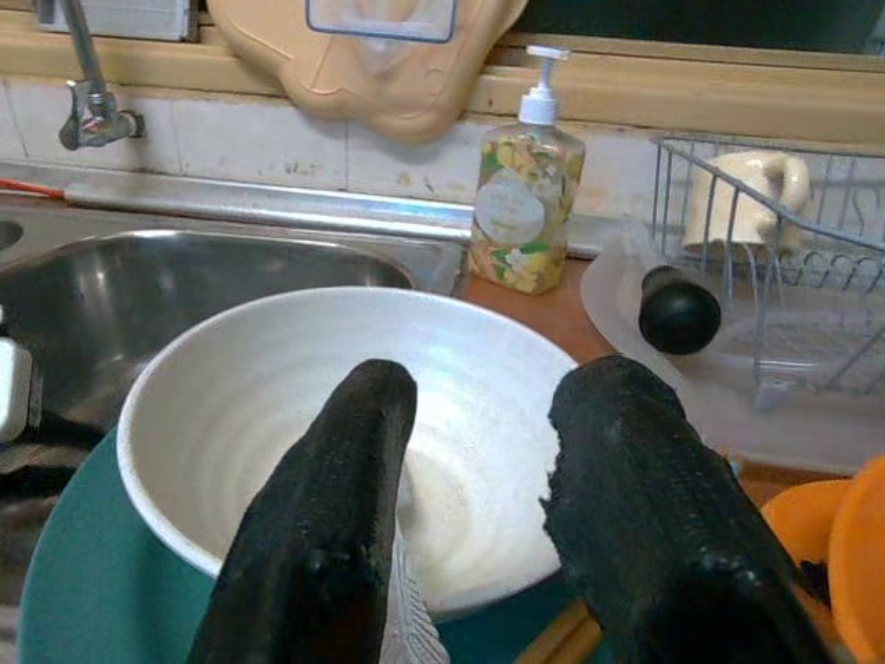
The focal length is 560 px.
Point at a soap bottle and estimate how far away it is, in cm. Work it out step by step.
Location: (533, 162)
Edge pixels: (510, 287), (550, 48)
Size in the image = sqrt((550 - 510)^2 + (287 - 48)^2) = 242 px
Real size: about 18.0 cm
Depth = focal length * real size / size in the image = 560 * 18.0 / 242 = 41.7 cm
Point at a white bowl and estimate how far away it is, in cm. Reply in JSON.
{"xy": [235, 390], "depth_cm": 22.7}
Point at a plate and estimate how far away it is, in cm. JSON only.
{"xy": [112, 595], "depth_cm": 17.3}
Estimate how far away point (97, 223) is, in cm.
54.4
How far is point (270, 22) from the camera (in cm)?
52.3
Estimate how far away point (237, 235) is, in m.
0.534
